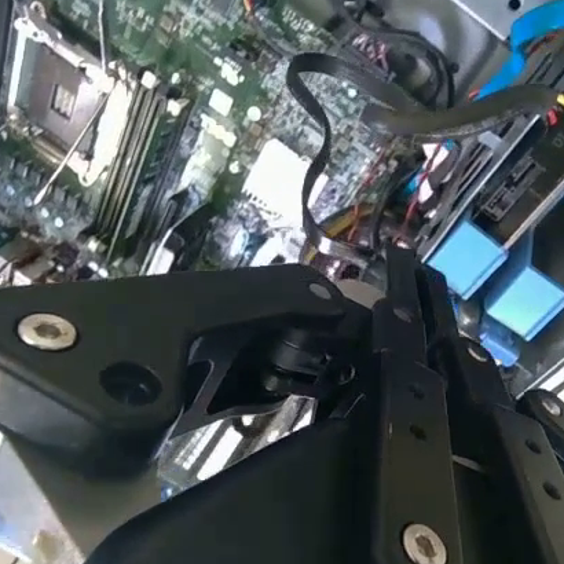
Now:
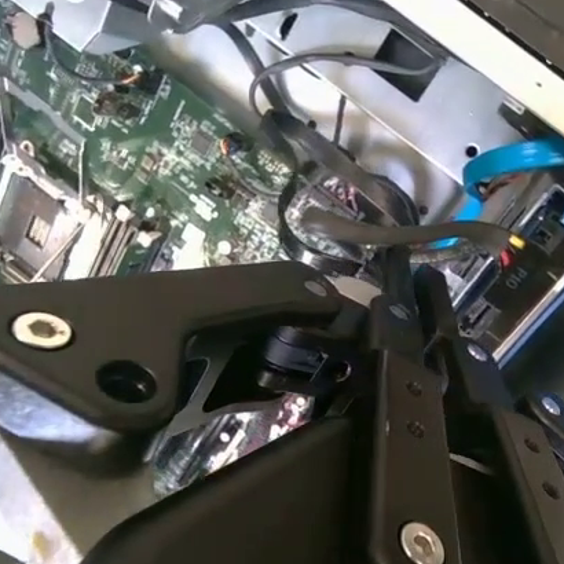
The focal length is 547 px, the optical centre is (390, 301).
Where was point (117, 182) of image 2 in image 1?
[137, 45]
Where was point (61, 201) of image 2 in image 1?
[82, 69]
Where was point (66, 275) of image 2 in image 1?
[96, 147]
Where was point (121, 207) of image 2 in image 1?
[147, 72]
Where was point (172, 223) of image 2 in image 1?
[199, 89]
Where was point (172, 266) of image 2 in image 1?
[202, 138]
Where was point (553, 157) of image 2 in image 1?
out of view
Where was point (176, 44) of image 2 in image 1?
out of view
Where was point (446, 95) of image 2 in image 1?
out of view
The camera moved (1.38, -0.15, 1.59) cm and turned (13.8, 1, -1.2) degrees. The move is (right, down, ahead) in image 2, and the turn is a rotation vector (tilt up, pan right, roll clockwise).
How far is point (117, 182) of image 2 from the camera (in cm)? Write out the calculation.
Same point in image 1: (137, 45)
Lens distortion: small
Corrected for the turn = (137, 45) rotated by (-13.8, -1, 1.2) degrees = (149, 186)
Shift in x = 149 - 117 = 32 px
Pixels from centre = 149 - 390 = -241 px
Depth = (focal length * move right - pixels from centre * move ahead) / shift = (547 * 1.38 - (-241) * 1.59) / 32 = (754.86 - (-383.19)) / 32 = 1138.05 / 32 = 35.6 cm
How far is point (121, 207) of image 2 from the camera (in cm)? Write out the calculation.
Same point in image 1: (147, 72)
Lens distortion: small
Corrected for the turn = (147, 72) rotated by (-13.8, -1, 1.2) degrees = (156, 209)
Shift in x = 156 - 121 = 35 px
Pixels from centre = 156 - 390 = -234 px
Depth = (focal length * move right - pixels from centre * move ahead) / shift = (547 * 1.38 - (-234) * 1.59) / 35 = (754.86 - (-372.06)) / 35 = 1126.92 / 35 = 32.2 cm
